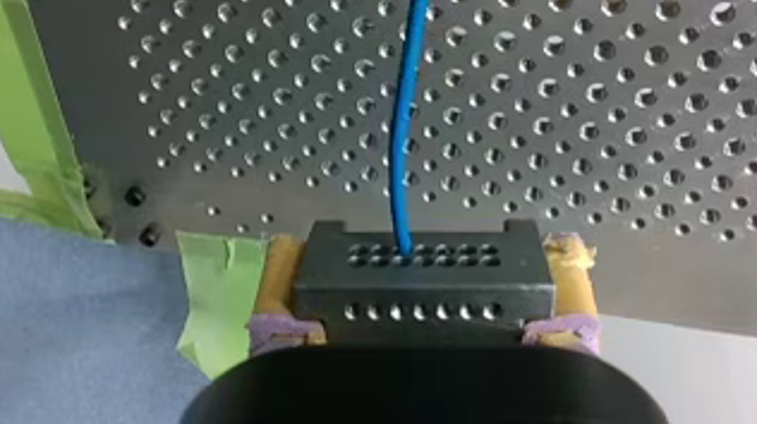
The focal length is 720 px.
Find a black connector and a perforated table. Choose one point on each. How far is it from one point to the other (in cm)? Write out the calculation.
Black connector: at (422, 274), depth ≈ 11.3 cm
Perforated table: at (683, 89), depth ≈ 29.6 cm
Difference across the image ≈ 11.8 cm
Depth difference = 29.6 - 11.3 = 18.3 cm
Distance = sqrt(difference across the image^2 + depth difference^2) = sqrt(11.8^2 + 18.3^2) = 21.8 cm
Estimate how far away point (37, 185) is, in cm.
41.0
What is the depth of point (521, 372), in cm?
8.2
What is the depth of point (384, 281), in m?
0.111
